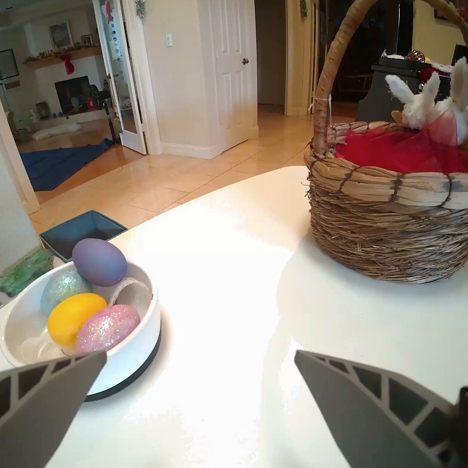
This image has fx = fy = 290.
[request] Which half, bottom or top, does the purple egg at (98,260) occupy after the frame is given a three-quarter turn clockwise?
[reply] bottom
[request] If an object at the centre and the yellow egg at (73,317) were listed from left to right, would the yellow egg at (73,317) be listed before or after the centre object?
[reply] before
